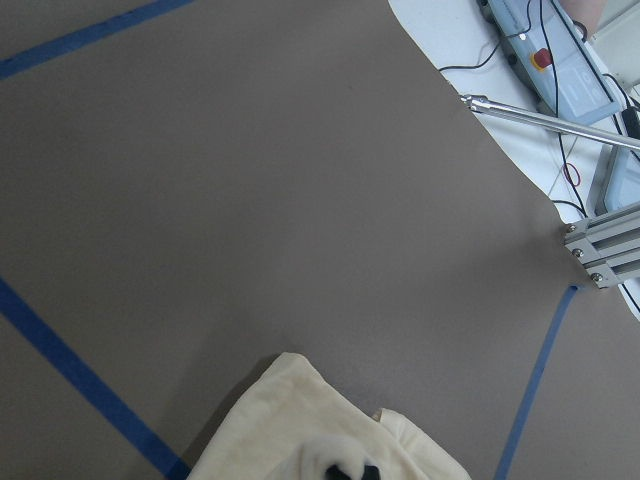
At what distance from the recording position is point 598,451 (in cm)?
39.3

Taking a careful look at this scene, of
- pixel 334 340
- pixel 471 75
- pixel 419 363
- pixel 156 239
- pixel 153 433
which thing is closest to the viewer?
pixel 153 433

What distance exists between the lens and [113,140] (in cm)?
26.8

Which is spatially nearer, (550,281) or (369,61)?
(369,61)

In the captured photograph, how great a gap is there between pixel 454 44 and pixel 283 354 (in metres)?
0.603

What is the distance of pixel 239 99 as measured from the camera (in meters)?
0.324

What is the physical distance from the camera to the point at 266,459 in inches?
9.67

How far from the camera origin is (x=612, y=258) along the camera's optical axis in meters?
0.442

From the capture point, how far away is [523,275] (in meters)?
0.421

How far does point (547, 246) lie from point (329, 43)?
28.2 cm

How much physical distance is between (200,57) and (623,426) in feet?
1.563

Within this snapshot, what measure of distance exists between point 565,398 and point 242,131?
1.125 ft

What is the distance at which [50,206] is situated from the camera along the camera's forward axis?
23.9 cm

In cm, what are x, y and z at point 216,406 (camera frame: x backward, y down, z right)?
(-24.8, 8.7, -5.5)

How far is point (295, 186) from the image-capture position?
1.064ft

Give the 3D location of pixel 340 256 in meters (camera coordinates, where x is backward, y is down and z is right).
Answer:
(-0.324, 0.010, 0.014)

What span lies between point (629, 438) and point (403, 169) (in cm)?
32.3

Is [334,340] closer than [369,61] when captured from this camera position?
Yes

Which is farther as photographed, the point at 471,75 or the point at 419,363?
the point at 471,75

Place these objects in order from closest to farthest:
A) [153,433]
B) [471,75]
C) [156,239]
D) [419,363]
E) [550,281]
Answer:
[153,433]
[156,239]
[419,363]
[550,281]
[471,75]

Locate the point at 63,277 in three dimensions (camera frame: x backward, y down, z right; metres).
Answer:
(-0.231, 0.017, -0.128)

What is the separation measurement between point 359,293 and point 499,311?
0.465 feet

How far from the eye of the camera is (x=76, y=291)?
23.3cm
